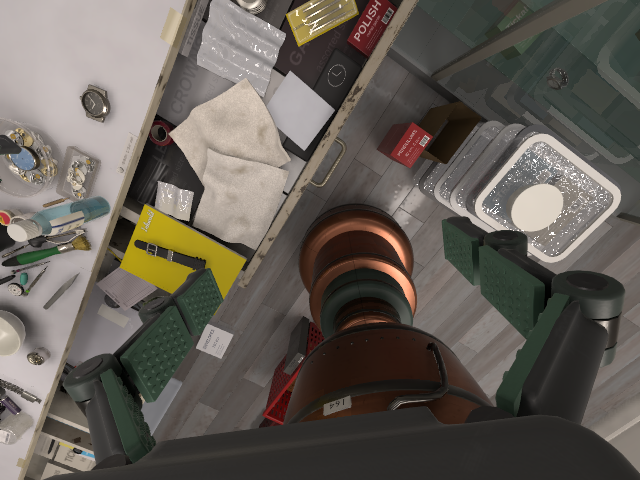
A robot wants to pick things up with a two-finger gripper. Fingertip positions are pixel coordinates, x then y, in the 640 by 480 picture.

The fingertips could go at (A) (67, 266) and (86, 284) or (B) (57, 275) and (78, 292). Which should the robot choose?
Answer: B

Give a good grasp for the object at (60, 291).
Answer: [[54, 278], [76, 295]]

